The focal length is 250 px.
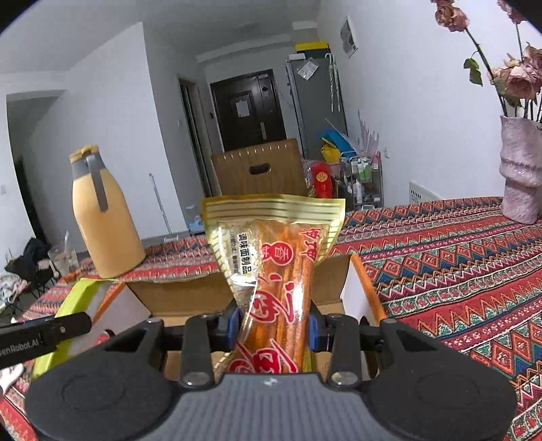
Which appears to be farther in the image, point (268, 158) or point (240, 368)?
point (268, 158)

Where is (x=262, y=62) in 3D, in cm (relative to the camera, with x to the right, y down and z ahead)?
(-16.8, -329.5, 370.6)

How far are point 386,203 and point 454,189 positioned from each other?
99.9 centimetres

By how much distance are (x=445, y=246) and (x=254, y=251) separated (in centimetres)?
39.1

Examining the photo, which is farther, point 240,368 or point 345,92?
point 345,92

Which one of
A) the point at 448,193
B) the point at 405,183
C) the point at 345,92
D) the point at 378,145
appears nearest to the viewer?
the point at 448,193

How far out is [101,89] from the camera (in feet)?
6.68

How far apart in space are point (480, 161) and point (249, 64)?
14.575ft

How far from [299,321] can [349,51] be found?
2.37 m

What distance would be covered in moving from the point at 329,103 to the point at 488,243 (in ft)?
8.97

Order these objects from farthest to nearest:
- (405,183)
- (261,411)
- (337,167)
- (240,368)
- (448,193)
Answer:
(337,167)
(405,183)
(448,193)
(240,368)
(261,411)

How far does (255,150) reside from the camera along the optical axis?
42.40 inches

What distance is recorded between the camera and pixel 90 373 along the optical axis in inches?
1.85

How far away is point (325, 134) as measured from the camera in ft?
8.04

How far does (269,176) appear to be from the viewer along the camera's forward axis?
107.9cm

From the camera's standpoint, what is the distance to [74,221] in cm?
280.5

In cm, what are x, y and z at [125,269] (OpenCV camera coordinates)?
(-34.6, 5.9, 52.3)

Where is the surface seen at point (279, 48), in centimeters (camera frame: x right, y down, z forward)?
(14.4, -353.4, 353.6)

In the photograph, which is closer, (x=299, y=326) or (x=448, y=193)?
(x=299, y=326)

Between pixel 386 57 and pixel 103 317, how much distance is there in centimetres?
173.2

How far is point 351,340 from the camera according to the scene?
7.6 cm

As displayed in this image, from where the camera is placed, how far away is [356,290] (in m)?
0.25

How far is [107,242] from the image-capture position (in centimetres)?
48.5
